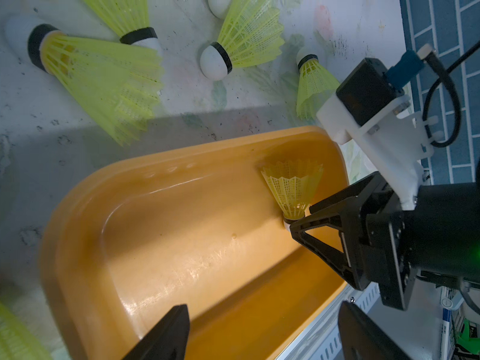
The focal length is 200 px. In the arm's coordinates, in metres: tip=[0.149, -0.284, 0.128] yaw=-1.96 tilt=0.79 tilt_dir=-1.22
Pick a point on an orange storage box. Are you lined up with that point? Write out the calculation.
Orange storage box: at (166, 231)
Where the gripper would land, going straight down: (189, 252)
Error right in the image ≈ -0.020 m
Error up in the image ≈ 0.019 m
Image right, in the arm's axes = (cos(yaw), sin(yaw)) = (cos(-1.96), sin(-1.96)) = (-0.379, -0.925)
Image up, in the arm's axes = (-sin(yaw), cos(yaw)) = (0.925, -0.379)
Move = error right * image right + error up * image up = -0.020 * (-0.379, -0.925) + 0.019 * (0.925, -0.379) = (0.025, 0.011) m
Goal = tip + move = (0.149, -0.284) + (0.025, 0.011) = (0.174, -0.273) m
Distance to move = sqrt(0.025^2 + 0.011^2) = 0.027 m
Lined up (within 0.02 m)? 0.027 >= 0.02, so no
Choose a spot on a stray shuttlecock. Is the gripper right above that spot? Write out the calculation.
Stray shuttlecock: at (122, 14)
Where the gripper would land, going straight down: (189, 252)
Error right in the image ≈ -0.054 m
Error up in the image ≈ 0.166 m
Image right, in the arm's axes = (cos(yaw), sin(yaw)) = (cos(-1.96), sin(-1.96)) = (-0.379, -0.925)
Image up, in the arm's axes = (-sin(yaw), cos(yaw)) = (0.925, -0.379)
Move = error right * image right + error up * image up = -0.054 * (-0.379, -0.925) + 0.166 * (0.925, -0.379) = (0.174, -0.013) m
Goal = tip + move = (0.149, -0.284) + (0.174, -0.013) = (0.323, -0.297) m
Distance to move = sqrt(0.174^2 + (-0.013)^2) = 0.174 m
Lined up (within 0.02 m)? 0.174 >= 0.02, so no
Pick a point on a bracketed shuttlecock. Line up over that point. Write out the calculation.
Bracketed shuttlecock: at (318, 83)
Where the gripper would land, going straight down: (189, 252)
Error right in the image ≈ 0.134 m
Error up in the image ≈ 0.173 m
Image right, in the arm's axes = (cos(yaw), sin(yaw)) = (cos(-1.96), sin(-1.96)) = (-0.379, -0.925)
Image up, in the arm's axes = (-sin(yaw), cos(yaw)) = (0.925, -0.379)
Move = error right * image right + error up * image up = 0.134 * (-0.379, -0.925) + 0.173 * (0.925, -0.379) = (0.109, -0.190) m
Goal = tip + move = (0.149, -0.284) + (0.109, -0.190) = (0.258, -0.474) m
Distance to move = sqrt(0.109^2 + (-0.190)^2) = 0.219 m
Lined up before moving (within 0.02 m)? 0.219 >= 0.02, so no
